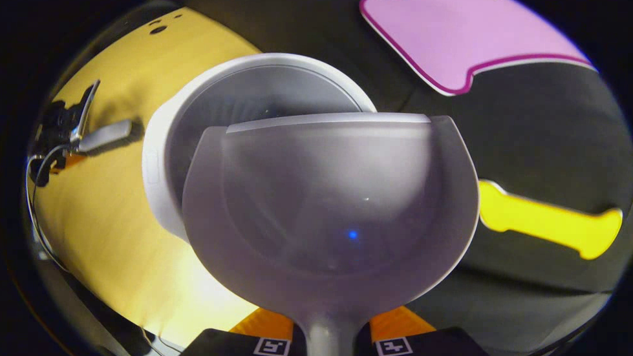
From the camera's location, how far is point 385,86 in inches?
10.20

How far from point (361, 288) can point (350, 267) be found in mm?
24

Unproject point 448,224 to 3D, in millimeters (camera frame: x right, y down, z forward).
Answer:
(94, 36, 123)

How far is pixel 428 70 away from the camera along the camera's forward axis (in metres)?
0.17

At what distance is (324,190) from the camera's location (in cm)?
15.9

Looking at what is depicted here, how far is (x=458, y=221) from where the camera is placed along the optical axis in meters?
0.12

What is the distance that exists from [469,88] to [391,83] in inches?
4.48

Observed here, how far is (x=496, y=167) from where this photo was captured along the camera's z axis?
20.6cm

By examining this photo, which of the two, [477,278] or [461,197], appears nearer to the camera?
[461,197]

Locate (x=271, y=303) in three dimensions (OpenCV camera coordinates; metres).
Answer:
(-0.029, 0.084, 0.100)

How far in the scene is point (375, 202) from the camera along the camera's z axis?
15.4 centimetres

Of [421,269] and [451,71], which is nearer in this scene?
[421,269]

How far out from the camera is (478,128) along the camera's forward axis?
194mm

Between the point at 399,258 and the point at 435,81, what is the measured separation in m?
0.21

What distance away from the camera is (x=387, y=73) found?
9.37 inches

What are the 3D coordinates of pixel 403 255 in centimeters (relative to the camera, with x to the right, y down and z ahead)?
(6.4, 6.4, 13.3)

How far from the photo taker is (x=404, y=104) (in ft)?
0.87

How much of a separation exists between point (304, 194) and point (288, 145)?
45 millimetres

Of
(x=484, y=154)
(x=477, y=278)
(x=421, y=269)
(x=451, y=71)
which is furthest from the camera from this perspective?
(x=477, y=278)

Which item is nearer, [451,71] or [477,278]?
[451,71]

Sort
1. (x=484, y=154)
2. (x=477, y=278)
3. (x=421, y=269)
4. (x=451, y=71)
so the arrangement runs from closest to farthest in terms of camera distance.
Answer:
(x=421, y=269) → (x=451, y=71) → (x=484, y=154) → (x=477, y=278)

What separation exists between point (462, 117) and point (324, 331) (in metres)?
0.28

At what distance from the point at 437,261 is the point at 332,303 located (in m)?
0.07
